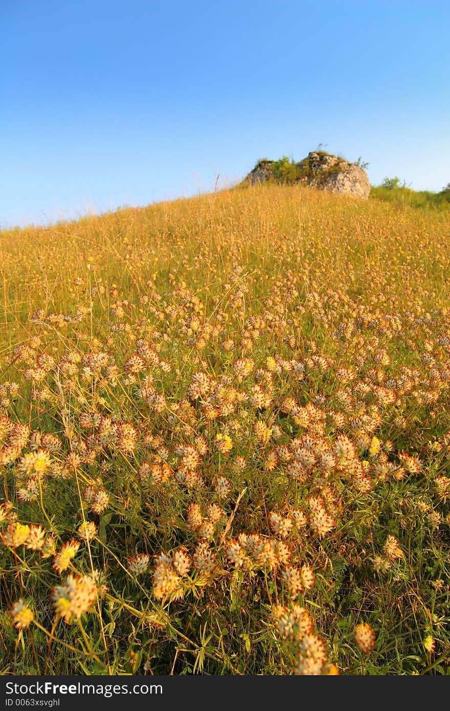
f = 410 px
The wildflower at column 74, row 596 sits 258 mm from the camera.
As far as I can tell, the point at column 241, row 484 is 345 mm from the camera.
The segment joining the point at column 407, row 582 and the point at column 170, row 482 has a length of 206 mm.
